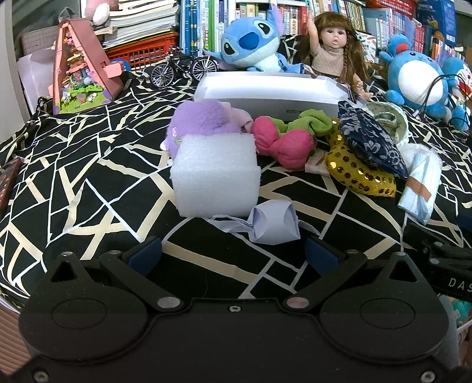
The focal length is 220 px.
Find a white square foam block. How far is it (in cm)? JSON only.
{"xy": [215, 172], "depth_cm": 14.7}
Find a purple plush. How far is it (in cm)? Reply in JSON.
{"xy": [207, 117], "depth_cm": 20.2}
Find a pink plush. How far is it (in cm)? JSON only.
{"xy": [291, 149], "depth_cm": 20.4}
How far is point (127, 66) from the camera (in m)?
0.503
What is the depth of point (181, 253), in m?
0.151
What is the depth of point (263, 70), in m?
0.475
